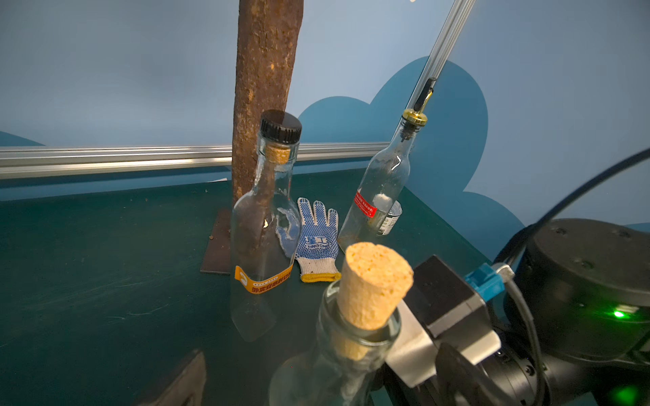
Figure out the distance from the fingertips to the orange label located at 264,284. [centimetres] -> 13.8
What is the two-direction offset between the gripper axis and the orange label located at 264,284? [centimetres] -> left by 5.4 / down by 6.4
